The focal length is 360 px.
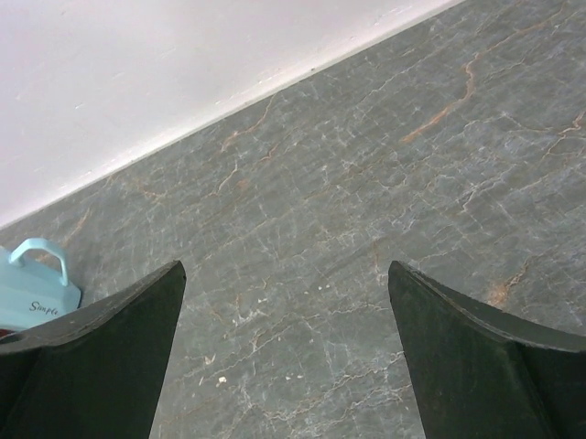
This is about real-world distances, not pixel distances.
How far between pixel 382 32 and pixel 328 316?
1.194ft

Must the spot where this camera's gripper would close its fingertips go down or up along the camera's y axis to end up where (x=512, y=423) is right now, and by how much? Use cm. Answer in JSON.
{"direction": "down", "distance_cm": 1.9}

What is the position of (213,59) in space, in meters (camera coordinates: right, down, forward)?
(-0.103, -0.214, 0.474)

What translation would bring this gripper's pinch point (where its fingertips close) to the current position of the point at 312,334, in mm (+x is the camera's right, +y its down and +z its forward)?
(19, 73, 145)

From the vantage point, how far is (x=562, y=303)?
0.227 m

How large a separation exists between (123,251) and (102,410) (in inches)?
16.50

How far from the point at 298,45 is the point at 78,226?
424 mm

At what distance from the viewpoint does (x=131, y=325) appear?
0.324 feet

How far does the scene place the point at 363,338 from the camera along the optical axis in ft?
0.900

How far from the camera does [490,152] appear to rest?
0.986 feet

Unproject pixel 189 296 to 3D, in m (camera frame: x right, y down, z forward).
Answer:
(-0.106, 0.080, 0.375)

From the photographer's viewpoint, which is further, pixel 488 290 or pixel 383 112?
pixel 383 112

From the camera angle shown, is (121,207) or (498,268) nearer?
(498,268)

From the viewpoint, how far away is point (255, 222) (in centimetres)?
38.4

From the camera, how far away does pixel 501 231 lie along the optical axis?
0.871ft

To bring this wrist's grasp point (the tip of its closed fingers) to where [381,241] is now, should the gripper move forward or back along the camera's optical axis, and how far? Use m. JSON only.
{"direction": "forward", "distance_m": 0.157}

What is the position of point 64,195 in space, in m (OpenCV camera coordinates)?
(-0.399, -0.044, 0.625)

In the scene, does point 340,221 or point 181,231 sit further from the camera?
point 181,231

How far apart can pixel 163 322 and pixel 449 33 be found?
42.0 centimetres

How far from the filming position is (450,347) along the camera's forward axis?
92mm

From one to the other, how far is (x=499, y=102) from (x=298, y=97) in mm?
230

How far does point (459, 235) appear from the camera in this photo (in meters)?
0.279

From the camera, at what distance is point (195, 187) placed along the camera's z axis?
1.514 feet

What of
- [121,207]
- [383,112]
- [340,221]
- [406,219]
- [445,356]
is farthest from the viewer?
[121,207]

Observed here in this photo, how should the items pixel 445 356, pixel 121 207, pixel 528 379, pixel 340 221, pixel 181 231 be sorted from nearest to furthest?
1. pixel 528 379
2. pixel 445 356
3. pixel 340 221
4. pixel 181 231
5. pixel 121 207

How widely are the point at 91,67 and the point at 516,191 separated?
0.514 m

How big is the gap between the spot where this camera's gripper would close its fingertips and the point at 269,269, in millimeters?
199
